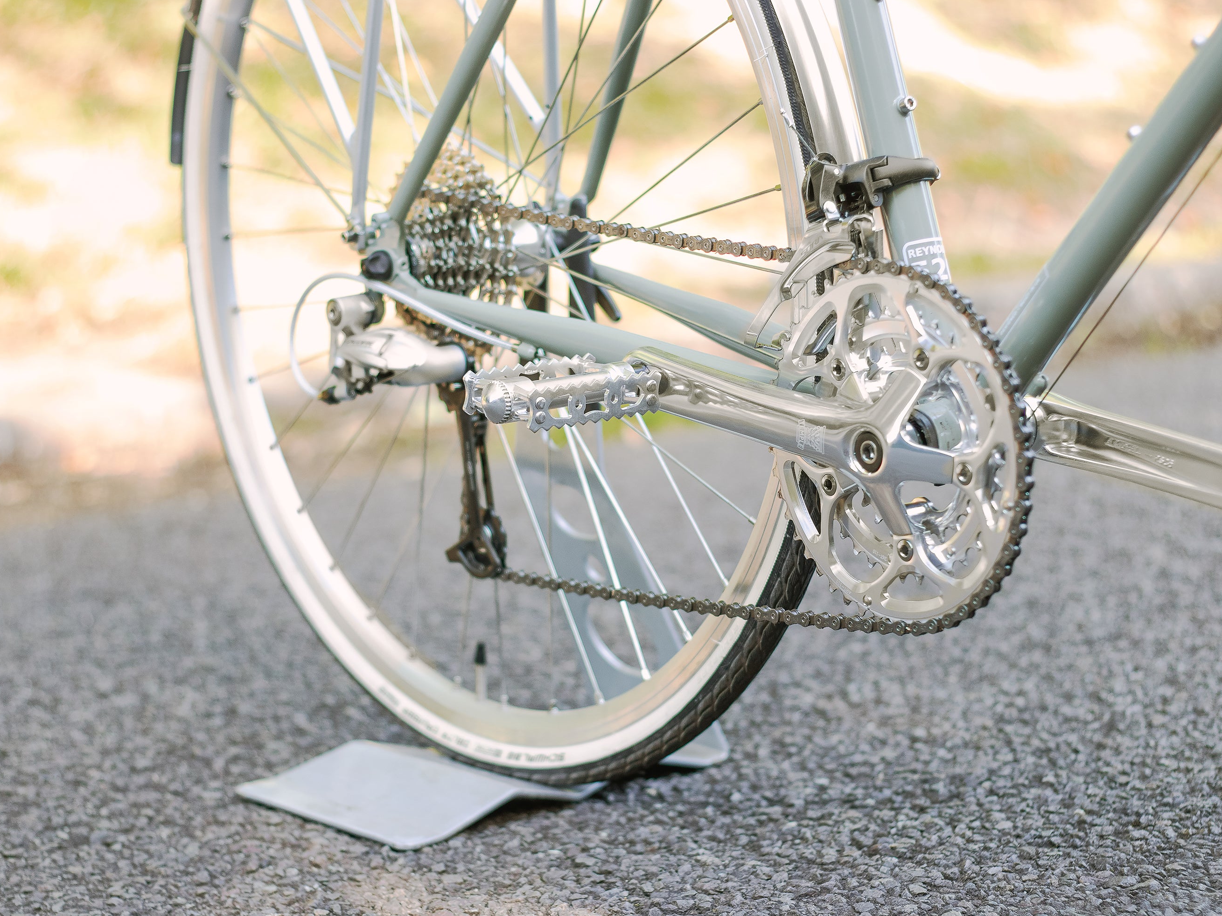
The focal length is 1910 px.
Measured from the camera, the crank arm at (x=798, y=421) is 97 cm away.
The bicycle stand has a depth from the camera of 122 cm.
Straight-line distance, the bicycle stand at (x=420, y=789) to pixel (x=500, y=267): 34 cm.
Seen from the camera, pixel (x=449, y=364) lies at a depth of 115 cm.
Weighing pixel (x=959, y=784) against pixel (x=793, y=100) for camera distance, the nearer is pixel (x=793, y=100).
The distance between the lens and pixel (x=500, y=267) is 119 cm.
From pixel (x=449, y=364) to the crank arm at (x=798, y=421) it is 27 cm.
